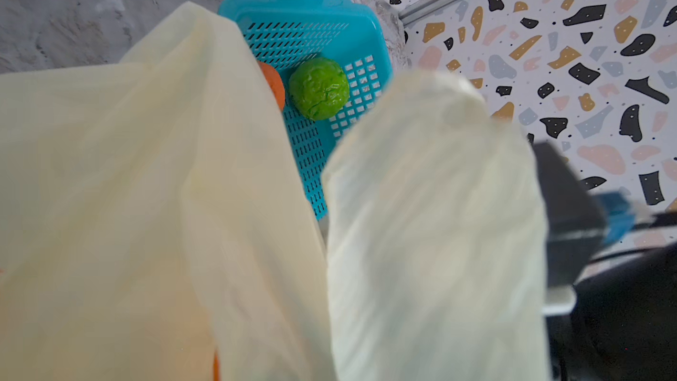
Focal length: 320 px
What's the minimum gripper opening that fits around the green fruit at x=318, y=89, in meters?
0.071 m
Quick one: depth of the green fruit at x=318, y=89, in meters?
0.380 m
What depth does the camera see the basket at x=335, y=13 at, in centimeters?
32.7 cm
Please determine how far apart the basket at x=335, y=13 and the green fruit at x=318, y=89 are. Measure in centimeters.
8.0 cm
